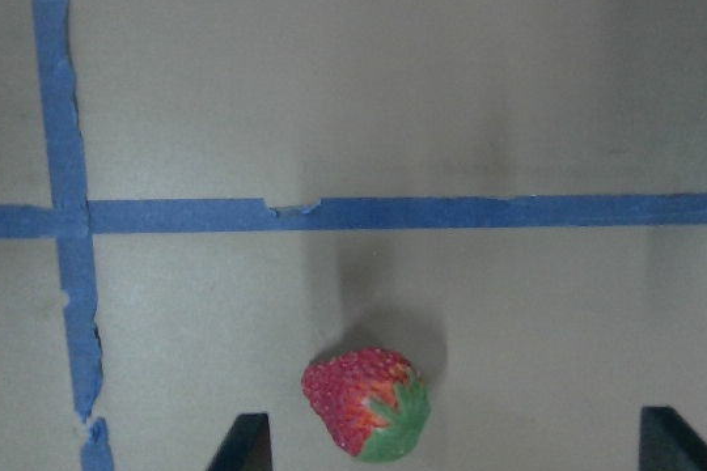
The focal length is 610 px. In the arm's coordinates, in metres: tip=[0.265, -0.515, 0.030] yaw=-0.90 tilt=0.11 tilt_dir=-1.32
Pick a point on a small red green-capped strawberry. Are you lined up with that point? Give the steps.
Small red green-capped strawberry: pixel (367, 393)
Where the gripper would land: (433, 370)
Offset right in the picture ~ -0.021 m
Offset up in the picture ~ 0.007 m (measured in the arm's xy plane; from this camera angle, the point appears below the landing spot)
Picture right, in the arm's axes = (cos(yaw), sin(yaw)) = (cos(-0.90), sin(-0.90)) = (0.622, -0.783)
Picture up, in the arm's axes = (-sin(yaw), cos(yaw)) = (0.783, 0.622)
Move = offset right * picture right + offset up * picture up = -0.021 * (0.622, -0.783) + 0.007 * (0.783, 0.622) = (-0.008, 0.021) m
Goal = tip + move = (0.265, -0.515) + (-0.008, 0.021) = (0.257, -0.494) m
Length of the move = sqrt((-0.008)**2 + 0.021**2) = 0.022 m
Lined up (within 0.02 m)? 0.022 >= 0.02, so no
